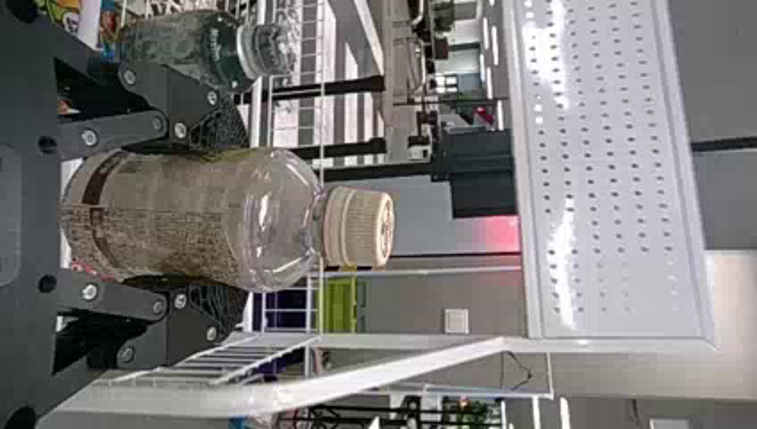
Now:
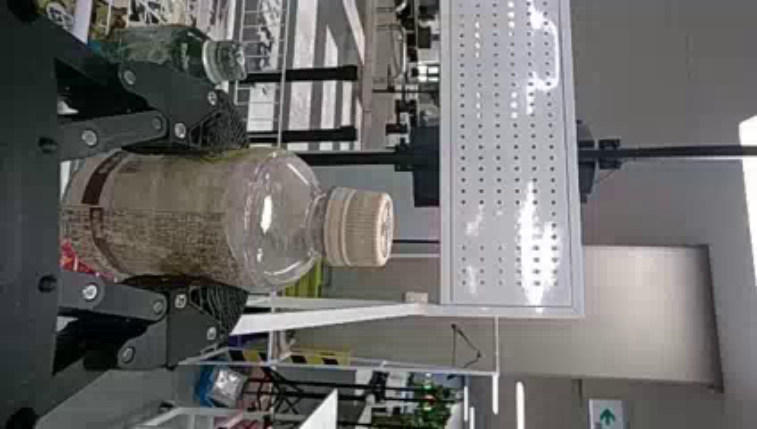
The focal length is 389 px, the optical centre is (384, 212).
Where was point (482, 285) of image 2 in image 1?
[581, 312]
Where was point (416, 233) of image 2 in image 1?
[452, 246]
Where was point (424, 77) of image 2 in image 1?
[442, 88]
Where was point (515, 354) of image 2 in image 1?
[567, 373]
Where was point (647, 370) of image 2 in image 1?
[722, 389]
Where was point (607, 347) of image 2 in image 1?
[672, 363]
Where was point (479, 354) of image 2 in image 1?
[529, 375]
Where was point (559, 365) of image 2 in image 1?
[618, 384]
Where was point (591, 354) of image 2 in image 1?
[654, 371]
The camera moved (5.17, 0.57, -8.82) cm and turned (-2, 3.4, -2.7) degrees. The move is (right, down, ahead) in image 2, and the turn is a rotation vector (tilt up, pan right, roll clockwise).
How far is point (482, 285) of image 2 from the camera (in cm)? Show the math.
Match in image 1: (581, 312)
Lens distortion: small
Corrected for the turn = (581, 312) rotated by (2, -3.4, 2.7) degrees = (547, 303)
Parallax in x = 547 − 482 = 65 px
Pixels from centre = 547 − 384 = 163 px
Depth = (focal length × move right − pixels from centre × move ahead) ÷ parallax = (389 × 5.17 − 163 × (-8.82)) ÷ 65 = (2011.13 − (-1437.66)) ÷ 65 = 3448.79 ÷ 65 = 53.1 cm
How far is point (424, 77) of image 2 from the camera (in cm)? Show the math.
Match in image 1: (442, 88)
Lens distortion: small
Corrected for the turn = (442, 88) rotated by (2, -3.4, 2.7) degrees = (425, 76)
Parallax in x = 425 − 424 = 1 px, too small to triangulate
Depth by eye ≈ 901.1 cm
